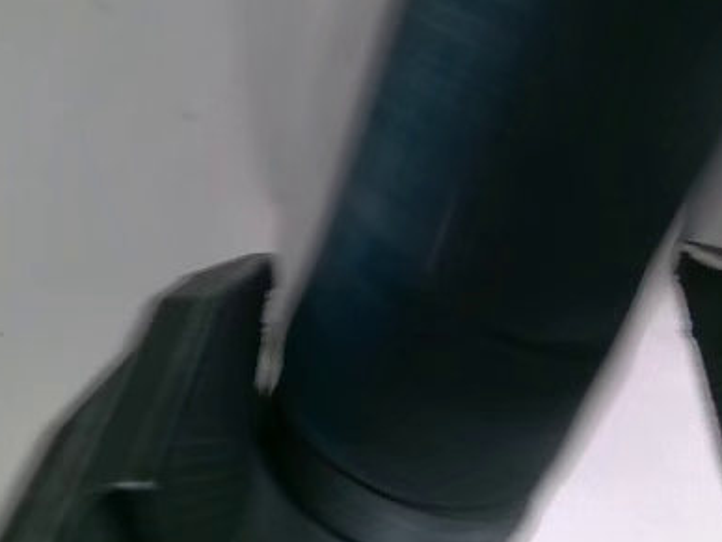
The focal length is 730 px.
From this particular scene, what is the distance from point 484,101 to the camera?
0.244 ft

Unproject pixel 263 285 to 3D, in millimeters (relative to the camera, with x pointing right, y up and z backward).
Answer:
(-13, -2, -102)

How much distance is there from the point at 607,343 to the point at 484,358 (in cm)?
1.6

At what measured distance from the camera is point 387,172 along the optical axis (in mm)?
84

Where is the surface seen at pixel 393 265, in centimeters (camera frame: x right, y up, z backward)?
(0.4, 0.1, -8.4)

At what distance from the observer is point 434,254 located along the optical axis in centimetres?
8.1

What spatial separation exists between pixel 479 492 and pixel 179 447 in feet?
0.139

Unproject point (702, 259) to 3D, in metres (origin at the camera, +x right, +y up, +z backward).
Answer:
(0.042, 0.001, -0.087)

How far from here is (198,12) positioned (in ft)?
0.329

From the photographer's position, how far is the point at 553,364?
0.284 feet

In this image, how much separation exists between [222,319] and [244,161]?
0.035 m

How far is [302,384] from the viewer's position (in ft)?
0.309

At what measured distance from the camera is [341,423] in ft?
0.299

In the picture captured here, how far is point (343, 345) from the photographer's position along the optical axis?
0.090m

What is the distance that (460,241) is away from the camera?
3.14 inches

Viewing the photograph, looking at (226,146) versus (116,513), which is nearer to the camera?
(116,513)

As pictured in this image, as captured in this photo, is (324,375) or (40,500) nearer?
(40,500)

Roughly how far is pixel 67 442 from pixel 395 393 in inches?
1.40
